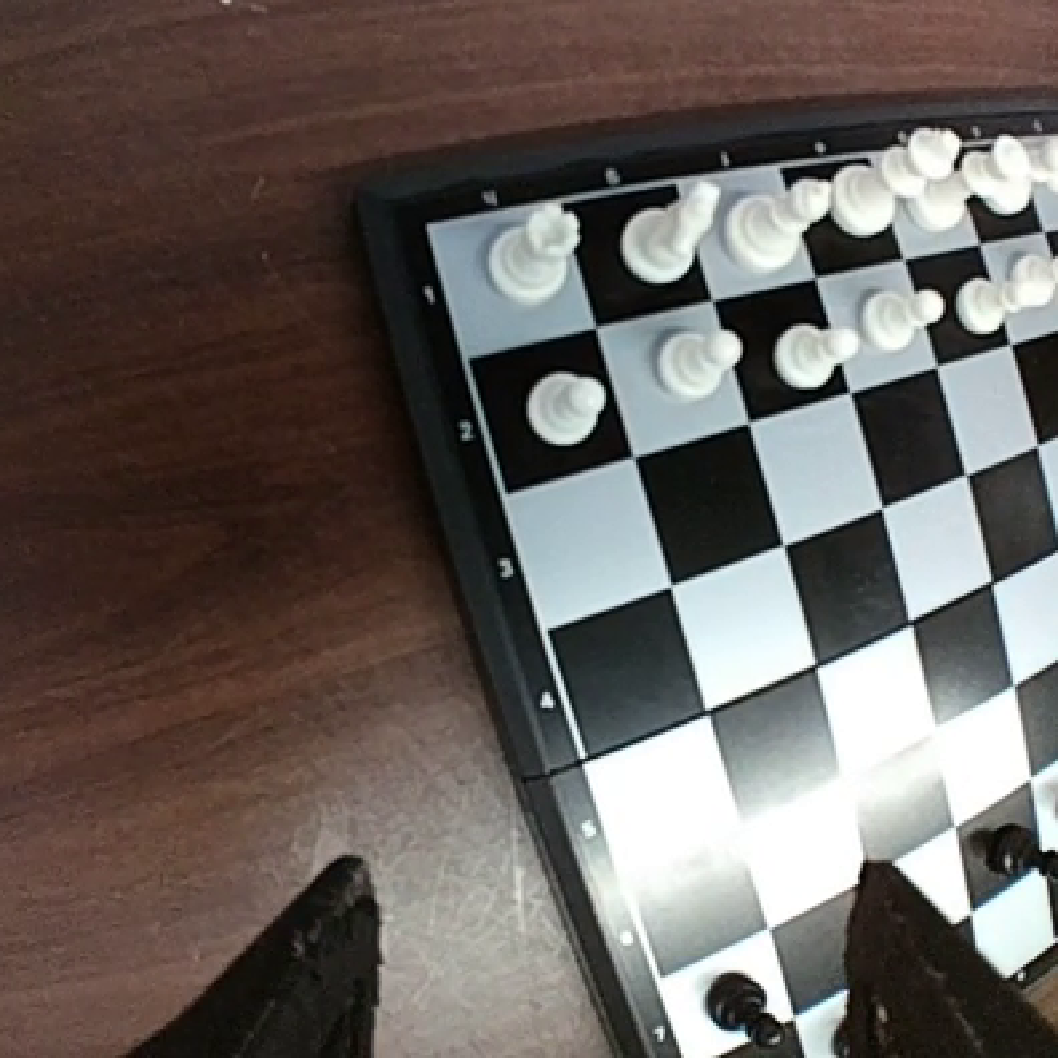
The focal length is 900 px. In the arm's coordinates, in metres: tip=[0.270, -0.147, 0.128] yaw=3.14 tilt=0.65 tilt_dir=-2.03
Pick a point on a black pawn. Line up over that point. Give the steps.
Black pawn: at (733, 997)
Where the gripper would land: (458, 736)
Offset right in the picture ≈ 0.066 m
Offset up in the picture ≈ -0.072 m
Picture right, in the arm's axes = (cos(yaw), sin(yaw)) = (cos(3.14), sin(3.14)) = (-1.000, 0.002)
Picture up, in the arm's axes = (-sin(yaw), cos(yaw)) = (-0.002, -1.000)
Move = offset right × picture right + offset up × picture up = 0.066 × (-1.000, 0.002) + (-0.072) × (-0.002, -1.000) = (-0.066, 0.072) m
New position = tip + move = (0.270, -0.147) + (-0.066, 0.072) = (0.204, -0.075) m
Distance to move = √((-0.066)² + 0.072²) = 0.098 m
Lined up already (within 0.02 m)? 0.098 ≥ 0.02, so no
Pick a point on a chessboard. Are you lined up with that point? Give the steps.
Chessboard: at (829, 610)
Where the gripper would land: (458, 736)
Offset right in the picture ≈ 0.091 m
Offset up in the picture ≈ 0.029 m
Picture right, in the arm's axes = (cos(yaw), sin(yaw)) = (cos(3.14), sin(3.14)) = (-1.000, 0.002)
Picture up, in the arm's axes = (-sin(yaw), cos(yaw)) = (-0.002, -1.000)
Move = offset right × picture right + offset up × picture up = 0.091 × (-1.000, 0.002) + 0.029 × (-0.002, -1.000) = (-0.091, -0.029) m
New position = tip + move = (0.270, -0.147) + (-0.091, -0.029) = (0.179, -0.176) m
Distance to move = √((-0.091)² + (-0.029)²) = 0.096 m
Lined up (within 0.02 m)? 0.096 ≥ 0.02, so no
